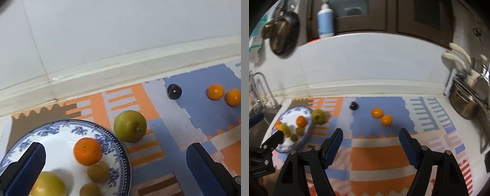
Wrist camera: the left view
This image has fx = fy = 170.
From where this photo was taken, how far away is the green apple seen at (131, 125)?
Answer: about 9.4 inches
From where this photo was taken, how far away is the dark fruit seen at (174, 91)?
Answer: about 12.4 inches
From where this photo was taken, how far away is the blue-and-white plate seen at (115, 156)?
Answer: about 9.2 inches
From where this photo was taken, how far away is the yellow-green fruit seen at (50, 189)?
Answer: about 6.8 inches
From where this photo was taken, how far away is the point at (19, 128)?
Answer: about 12.3 inches
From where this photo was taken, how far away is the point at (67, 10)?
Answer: about 11.2 inches
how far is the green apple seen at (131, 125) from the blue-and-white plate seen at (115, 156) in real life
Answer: about 1.9 inches
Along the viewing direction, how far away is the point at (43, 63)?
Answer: about 13.2 inches
